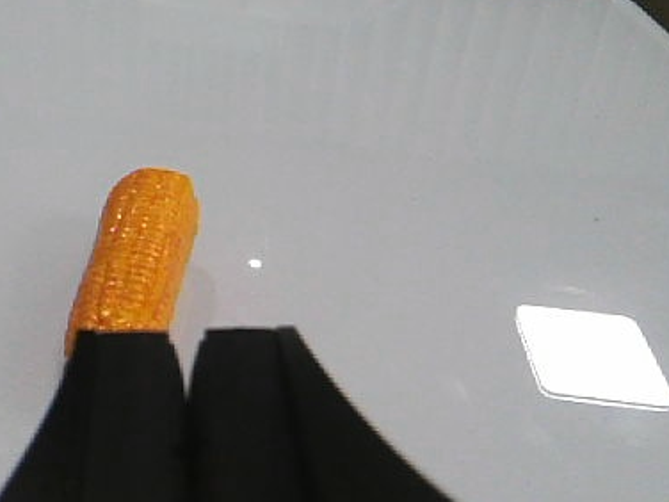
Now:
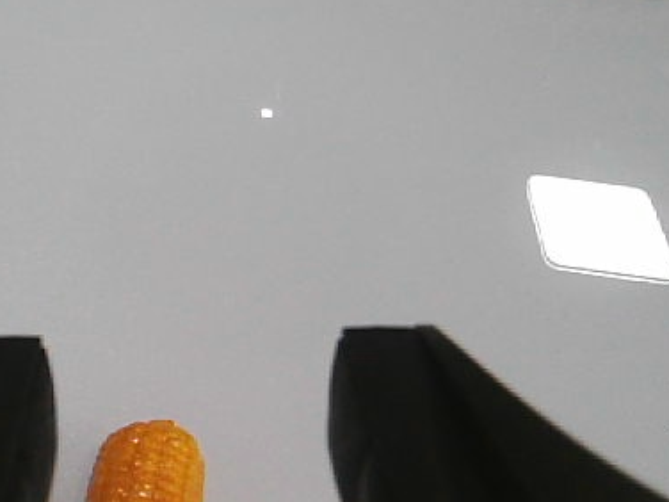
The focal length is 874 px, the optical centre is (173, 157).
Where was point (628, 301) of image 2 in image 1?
[560, 157]
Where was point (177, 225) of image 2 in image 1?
[173, 110]
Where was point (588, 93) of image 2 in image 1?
[523, 48]
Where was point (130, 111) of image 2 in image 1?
[131, 49]
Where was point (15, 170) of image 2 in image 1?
[33, 78]
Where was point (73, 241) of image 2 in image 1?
[85, 117]
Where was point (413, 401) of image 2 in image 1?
on the gripper
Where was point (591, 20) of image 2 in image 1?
[525, 8]
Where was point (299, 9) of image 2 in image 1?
out of view
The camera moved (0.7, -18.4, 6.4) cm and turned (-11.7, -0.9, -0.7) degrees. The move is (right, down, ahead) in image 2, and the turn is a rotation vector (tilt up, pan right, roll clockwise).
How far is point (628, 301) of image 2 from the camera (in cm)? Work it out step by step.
In image 1: (560, 157)
Lens distortion: small
Without the rotation = (560, 157) rotated by (11.7, 0.9, 0.7) degrees = (586, -20)
Parallax in y = -20 - 301 = -321 px
Pixels from centre = -20 - 157 = -177 px
Depth = (focal length * move down - pixels from centre * move ahead) / parallax = (874 * (-18.4) - (-177) * 6.4) / (-321) = (-16081.6 - (-1132.8)) / (-321) = -14948.8 / (-321) = 46.6 cm
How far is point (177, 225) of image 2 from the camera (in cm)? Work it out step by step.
In image 1: (173, 110)
Lens distortion: small
Without the rotation = (173, 110) rotated by (11.7, 0.9, 0.7) degrees = (189, -73)
Parallax in y = -73 - 225 = -298 px
Pixels from centre = -73 - 157 = -230 px
Depth = (focal length * move down - pixels from centre * move ahead) / parallax = (874 * (-18.4) - (-230) * 6.4) / (-298) = (-16081.6 - (-1472)) / (-298) = -14609.6 / (-298) = 49.0 cm
